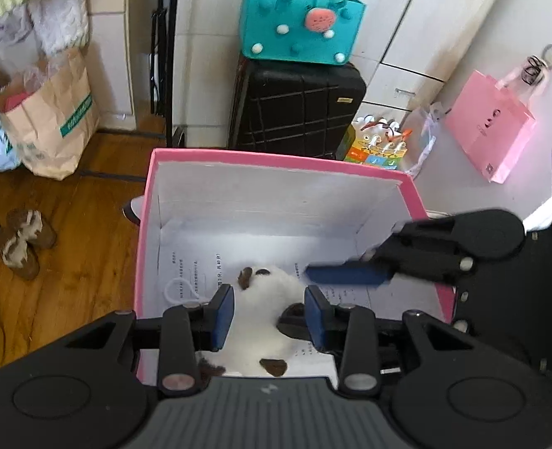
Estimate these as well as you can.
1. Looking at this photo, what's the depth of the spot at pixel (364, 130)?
119.1cm
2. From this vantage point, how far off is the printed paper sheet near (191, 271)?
26.5cm
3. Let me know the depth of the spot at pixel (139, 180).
104.2cm
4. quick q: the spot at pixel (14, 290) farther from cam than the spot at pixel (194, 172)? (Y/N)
Y
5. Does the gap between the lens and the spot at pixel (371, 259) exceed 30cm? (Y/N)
N
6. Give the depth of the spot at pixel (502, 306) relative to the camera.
11.4cm
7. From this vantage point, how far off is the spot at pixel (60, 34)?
63.6cm
